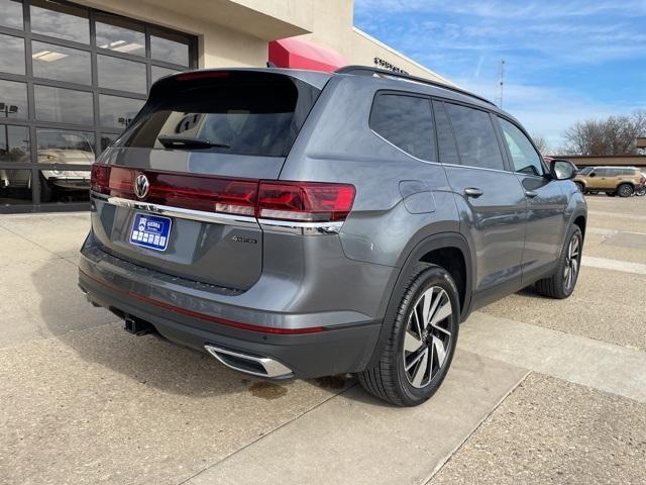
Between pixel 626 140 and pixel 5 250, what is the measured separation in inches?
3180

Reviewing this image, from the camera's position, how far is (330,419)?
2785mm

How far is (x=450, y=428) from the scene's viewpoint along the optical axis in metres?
2.74

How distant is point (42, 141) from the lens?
9.51 meters

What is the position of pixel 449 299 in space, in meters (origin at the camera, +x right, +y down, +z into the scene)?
(0.75, 0.34, 3.07)

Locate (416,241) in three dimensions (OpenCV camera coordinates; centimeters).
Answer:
(48, 0, 267)

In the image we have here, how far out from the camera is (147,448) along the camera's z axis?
8.11 feet

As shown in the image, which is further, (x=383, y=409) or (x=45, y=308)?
(x=45, y=308)

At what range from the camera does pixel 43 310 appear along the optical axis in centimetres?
433

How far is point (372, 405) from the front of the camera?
2957 mm

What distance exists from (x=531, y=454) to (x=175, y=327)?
1842mm

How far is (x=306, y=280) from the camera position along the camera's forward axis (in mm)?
2229

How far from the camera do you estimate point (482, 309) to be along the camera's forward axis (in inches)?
193

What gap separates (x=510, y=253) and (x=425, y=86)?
1435mm

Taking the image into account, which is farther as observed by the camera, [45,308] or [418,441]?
[45,308]

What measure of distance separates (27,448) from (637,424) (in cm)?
317

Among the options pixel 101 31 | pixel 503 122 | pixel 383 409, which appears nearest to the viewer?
pixel 383 409

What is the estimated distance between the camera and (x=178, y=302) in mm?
2424

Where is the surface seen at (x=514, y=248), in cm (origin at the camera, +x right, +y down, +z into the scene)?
(144, 4, 390)

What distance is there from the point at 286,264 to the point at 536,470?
60.0 inches

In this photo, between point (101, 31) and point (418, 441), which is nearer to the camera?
point (418, 441)

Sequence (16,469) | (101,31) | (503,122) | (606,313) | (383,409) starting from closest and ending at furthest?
(16,469) → (383,409) → (503,122) → (606,313) → (101,31)

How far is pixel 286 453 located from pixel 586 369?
7.57 feet
